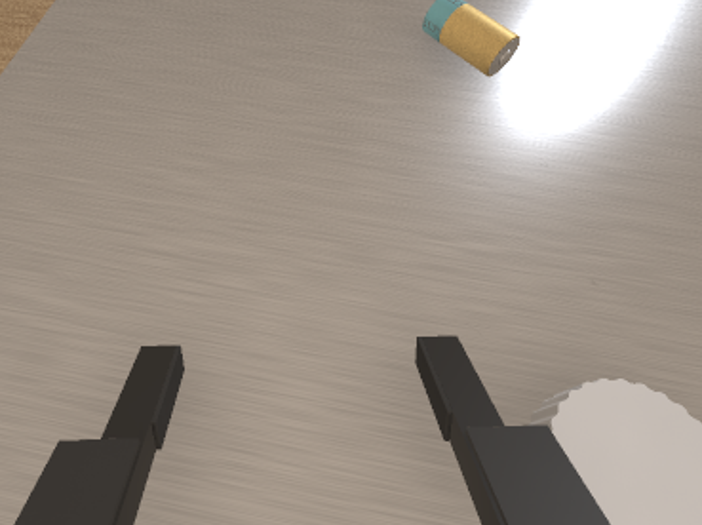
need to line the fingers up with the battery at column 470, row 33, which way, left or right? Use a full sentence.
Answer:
To grasp the battery at column 470, row 33, the jaws have to slide right.
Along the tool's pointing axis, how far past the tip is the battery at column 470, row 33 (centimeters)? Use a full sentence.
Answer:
Counting only the direction the gripper points, the battery at column 470, row 33 is ahead of the jaw tips by 13.3 centimeters.
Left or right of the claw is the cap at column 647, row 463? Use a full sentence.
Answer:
Measured against the claw, the cap at column 647, row 463 lies right.
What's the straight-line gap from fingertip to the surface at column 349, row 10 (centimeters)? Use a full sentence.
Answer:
The Euclidean distance from the gripper fingertips to the surface at column 349, row 10 is 22.5 centimeters.
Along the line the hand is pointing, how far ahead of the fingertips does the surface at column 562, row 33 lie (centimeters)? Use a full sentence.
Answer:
Along the gripper's pointing direction, the surface at column 562, row 33 lies ahead of the fingertips by 17.0 centimeters.
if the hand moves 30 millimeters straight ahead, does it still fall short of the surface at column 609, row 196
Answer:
Yes.
